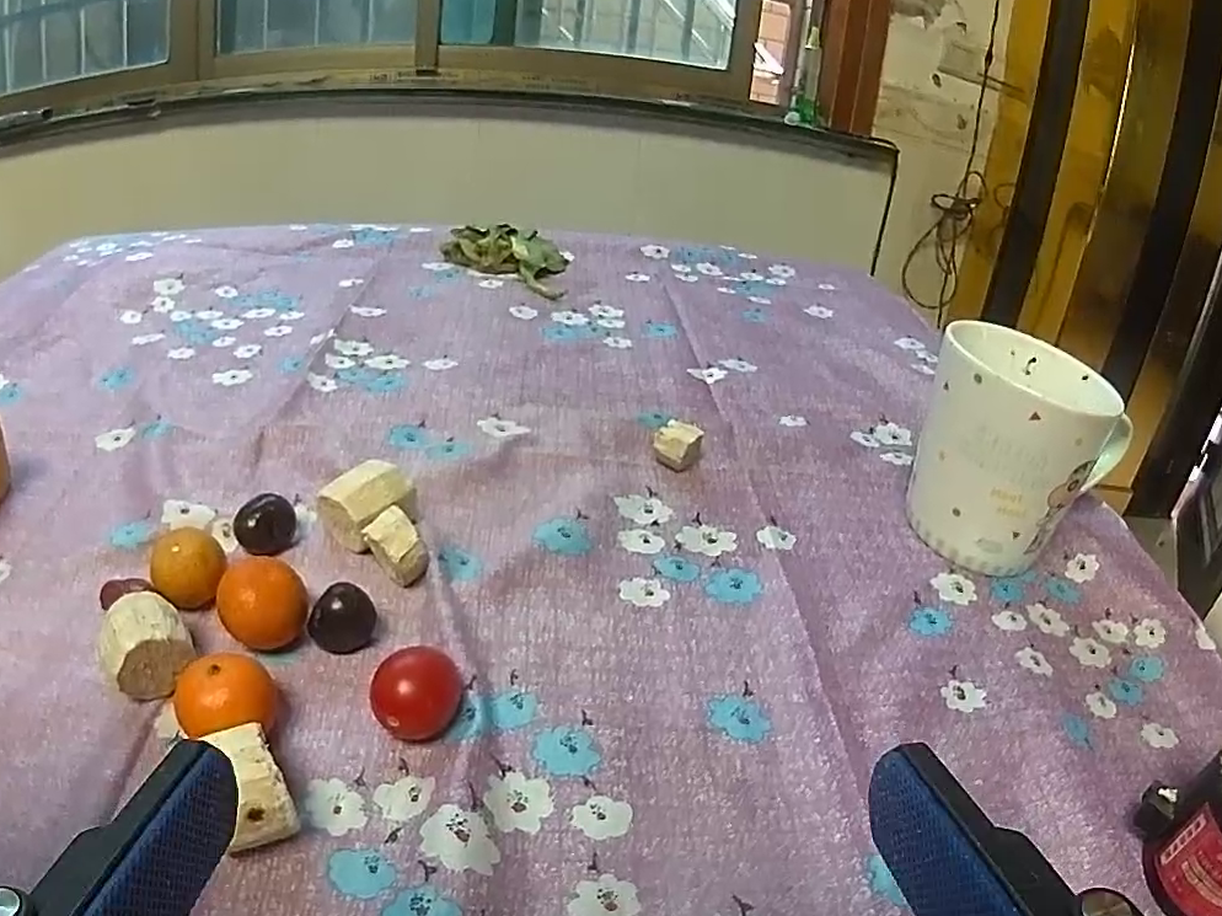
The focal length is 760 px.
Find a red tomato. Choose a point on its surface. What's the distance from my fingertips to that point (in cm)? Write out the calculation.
Where the fingertips would meet: at (554, 735), depth ~ 12.9 cm
Red tomato: at (414, 694), depth ~ 22.9 cm
Ahead = object depth - fingertip depth = 22.9 - 12.9 = 10.0 cm
Right of the fingertips ~ -4.3 cm
Down from the fingertips ~ 1.6 cm
Straight-line distance = sqrt(ahead**2 + right**2 + down**2) = sqrt(10.0**2 + (-4.3)**2 + 1.6**2) = 11.0 cm
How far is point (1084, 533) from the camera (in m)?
0.35
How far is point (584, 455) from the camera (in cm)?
39.2
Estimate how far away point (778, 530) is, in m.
0.35
